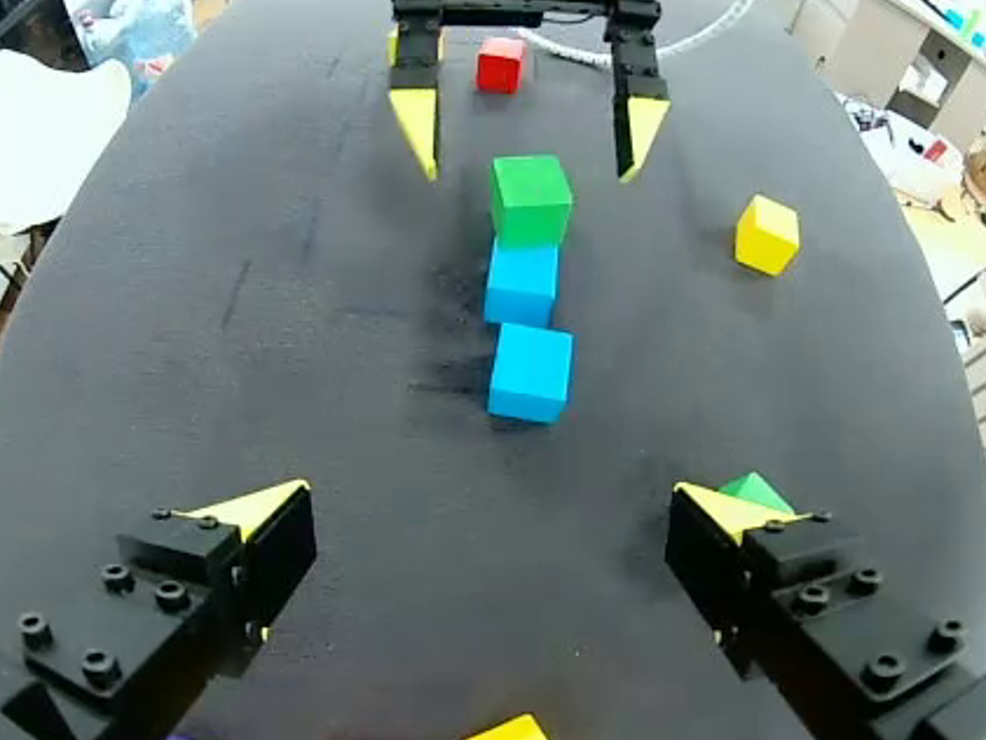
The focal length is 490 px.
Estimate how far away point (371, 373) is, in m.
0.220
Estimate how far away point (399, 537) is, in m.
0.183
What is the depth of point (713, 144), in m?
0.329
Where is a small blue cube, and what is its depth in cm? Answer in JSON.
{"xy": [530, 371], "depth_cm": 19.3}
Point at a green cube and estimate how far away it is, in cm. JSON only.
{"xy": [530, 188], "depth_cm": 20.5}
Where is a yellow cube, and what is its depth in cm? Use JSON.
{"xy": [771, 228], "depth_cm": 24.4}
